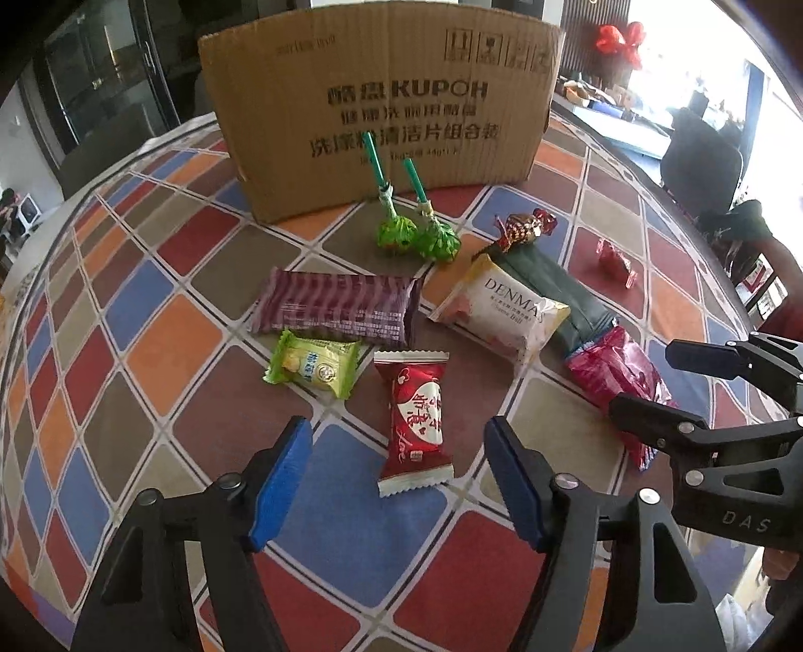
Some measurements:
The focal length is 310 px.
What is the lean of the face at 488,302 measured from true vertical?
70°.
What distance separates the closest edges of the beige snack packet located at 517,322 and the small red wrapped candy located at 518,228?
12 mm.
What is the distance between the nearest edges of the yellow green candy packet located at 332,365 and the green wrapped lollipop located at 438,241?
65 mm.
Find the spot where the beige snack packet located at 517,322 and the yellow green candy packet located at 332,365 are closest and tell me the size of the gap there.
39 mm.
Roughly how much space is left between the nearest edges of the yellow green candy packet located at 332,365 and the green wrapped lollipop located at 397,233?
63 mm.
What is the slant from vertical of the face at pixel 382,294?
86°.
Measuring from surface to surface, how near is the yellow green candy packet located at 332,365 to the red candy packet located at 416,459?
12 mm.
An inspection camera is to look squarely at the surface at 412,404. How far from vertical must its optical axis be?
3°.
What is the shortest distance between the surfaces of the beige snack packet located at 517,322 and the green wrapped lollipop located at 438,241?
14 mm.
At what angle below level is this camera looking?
59°.
